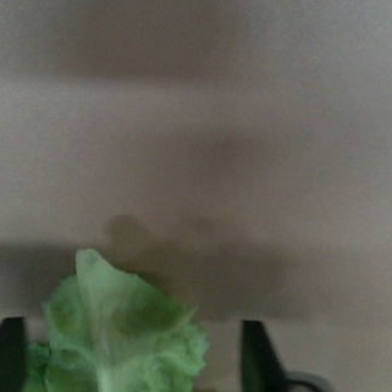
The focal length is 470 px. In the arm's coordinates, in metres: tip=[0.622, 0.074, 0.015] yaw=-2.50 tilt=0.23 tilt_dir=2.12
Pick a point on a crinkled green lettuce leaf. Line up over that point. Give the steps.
Crinkled green lettuce leaf: pixel (121, 381)
Going straight down, the gripper lands at: (136, 340)
Gap right in the picture ~ -0.006 m
Gap up in the picture ~ -0.017 m
Picture right, in the arm's axes = (cos(yaw), sin(yaw)) = (cos(-2.50), sin(-2.50)) = (-0.801, -0.598)
Picture up, in the arm's axes = (-sin(yaw), cos(yaw)) = (0.598, -0.801)
Move = gap right * picture right + gap up * picture up = -0.006 * (-0.801, -0.598) + (-0.017) * (0.598, -0.801) = (-0.005, 0.017) m
New position = tip + move = (0.622, 0.074) + (-0.005, 0.017) = (0.617, 0.091) m
Distance to move = sqrt((-0.005)**2 + 0.017**2) = 0.018 m
Already lined up (within 0.02 m)? 0.018 < 0.02, so yes
